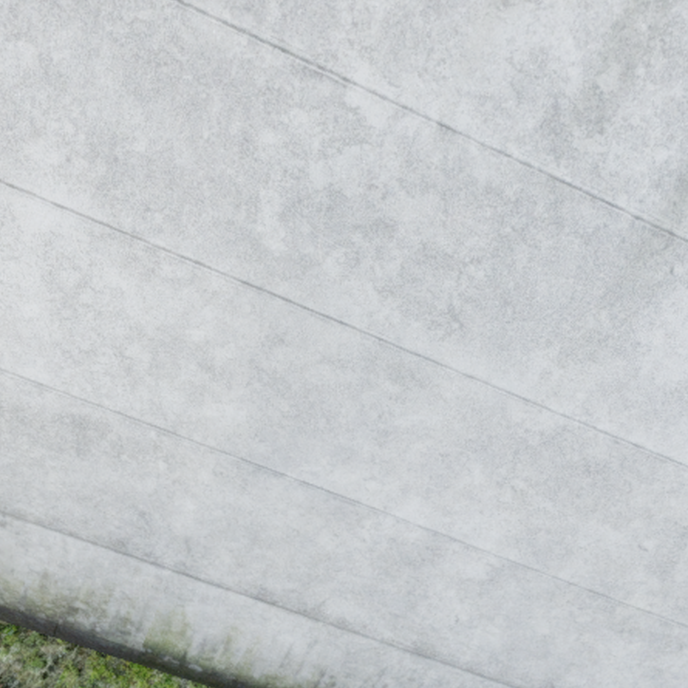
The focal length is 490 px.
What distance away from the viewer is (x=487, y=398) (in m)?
3.59

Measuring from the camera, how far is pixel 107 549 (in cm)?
416

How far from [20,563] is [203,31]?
445 centimetres

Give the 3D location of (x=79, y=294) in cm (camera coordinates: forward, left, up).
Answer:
(335, 182, 34)

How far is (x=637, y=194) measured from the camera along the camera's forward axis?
308 centimetres

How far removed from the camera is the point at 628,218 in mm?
3129

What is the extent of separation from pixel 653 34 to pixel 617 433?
254 cm

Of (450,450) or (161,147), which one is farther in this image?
(450,450)

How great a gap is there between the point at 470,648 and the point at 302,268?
3765 mm

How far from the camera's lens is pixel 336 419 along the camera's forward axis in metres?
3.67

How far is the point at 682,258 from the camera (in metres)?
3.21

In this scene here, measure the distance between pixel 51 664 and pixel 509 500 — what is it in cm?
428

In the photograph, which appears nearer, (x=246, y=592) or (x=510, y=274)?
(x=510, y=274)

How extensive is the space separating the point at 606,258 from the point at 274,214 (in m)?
2.15

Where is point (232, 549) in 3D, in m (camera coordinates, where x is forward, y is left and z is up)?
(4.14, 0.94, -1.74)

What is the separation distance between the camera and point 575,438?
3695 mm

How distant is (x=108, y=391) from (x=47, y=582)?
209cm

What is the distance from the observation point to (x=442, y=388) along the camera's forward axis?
357 centimetres

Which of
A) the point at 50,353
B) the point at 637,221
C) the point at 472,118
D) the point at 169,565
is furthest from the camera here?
the point at 169,565

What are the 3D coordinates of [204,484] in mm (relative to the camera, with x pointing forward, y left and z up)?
(3903, 1112, -1124)

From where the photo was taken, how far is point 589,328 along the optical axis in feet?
11.1

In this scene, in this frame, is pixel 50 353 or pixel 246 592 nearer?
pixel 50 353

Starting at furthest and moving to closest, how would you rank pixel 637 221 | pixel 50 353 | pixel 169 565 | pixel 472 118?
pixel 169 565 > pixel 50 353 > pixel 637 221 > pixel 472 118
